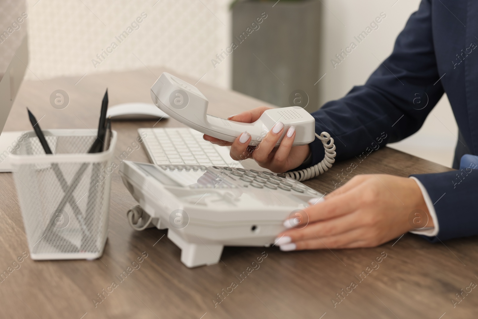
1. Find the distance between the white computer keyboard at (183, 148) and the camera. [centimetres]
85.9 cm
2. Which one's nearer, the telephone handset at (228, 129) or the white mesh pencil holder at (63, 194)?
the white mesh pencil holder
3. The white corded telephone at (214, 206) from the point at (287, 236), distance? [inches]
3.0 in
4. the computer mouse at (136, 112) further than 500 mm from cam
yep
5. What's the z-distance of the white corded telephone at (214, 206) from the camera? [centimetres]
58.8 cm
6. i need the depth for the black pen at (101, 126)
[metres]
0.606 m
